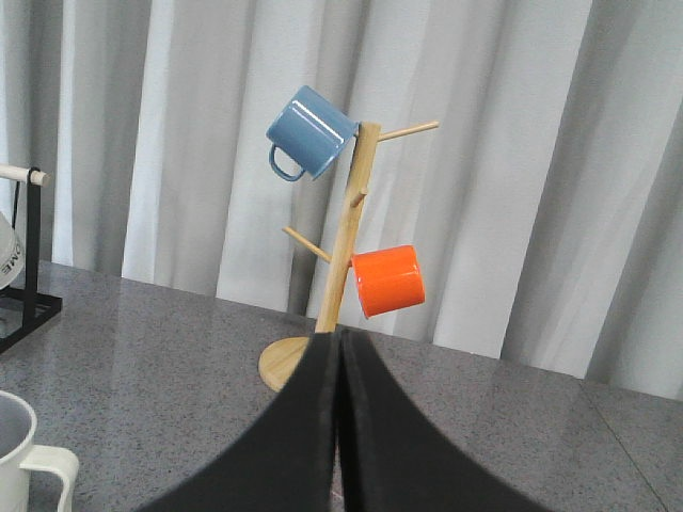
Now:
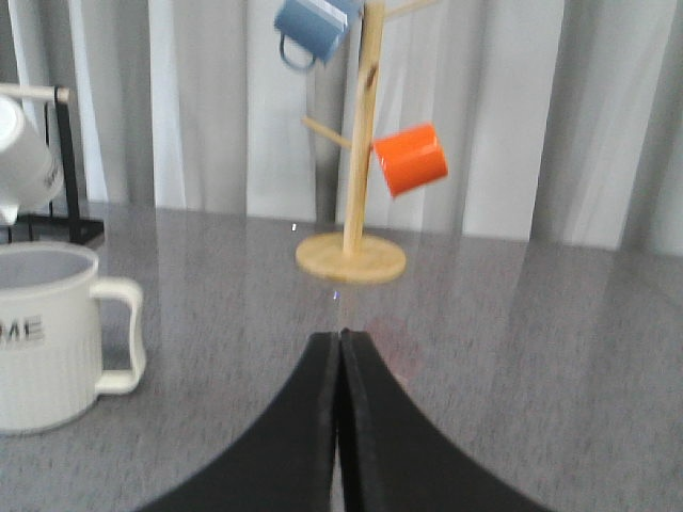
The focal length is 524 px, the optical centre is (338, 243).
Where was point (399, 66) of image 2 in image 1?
[388, 175]
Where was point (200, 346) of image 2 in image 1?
[139, 490]
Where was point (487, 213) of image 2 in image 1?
[460, 326]
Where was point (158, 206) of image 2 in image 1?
[124, 278]
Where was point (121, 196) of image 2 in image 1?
[86, 263]
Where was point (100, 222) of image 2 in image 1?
[59, 298]
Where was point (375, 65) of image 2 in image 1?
[363, 192]
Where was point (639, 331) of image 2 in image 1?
[600, 497]
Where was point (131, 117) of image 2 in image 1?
[109, 184]
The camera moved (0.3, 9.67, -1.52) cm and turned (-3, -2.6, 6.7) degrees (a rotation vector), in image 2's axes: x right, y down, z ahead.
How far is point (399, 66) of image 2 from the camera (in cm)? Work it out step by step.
Match in image 1: (388, 175)
Lens distortion: small
Corrected for the turn = (388, 175) rotated by (3, 2.6, -6.7) degrees = (403, 140)
Shift in y = 140 - 66 = 74 px
Pixels from centre = 140 - 243 = -103 px
Depth = (focal length * move down - pixels from centre * move ahead) / shift = (524 * 9.67 - (-103) * (-1.52)) / 74 = (5067.08 - 156.56) / 74 = 4910.52 / 74 = 66.4 cm
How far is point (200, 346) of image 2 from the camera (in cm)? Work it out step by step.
Match in image 1: (139, 490)
Lens distortion: small
Corrected for the turn = (139, 490) rotated by (3, 2.6, -6.7) degrees = (197, 473)
Shift in y = 473 - 346 = 127 px
Pixels from centre = 473 - 243 = 230 px
Depth = (focal length * move down - pixels from centre * move ahead) / shift = (524 * 9.67 - 230 * (-1.52)) / 127 = (5067.08 - (-349.6)) / 127 = 5416.68 / 127 = 42.7 cm
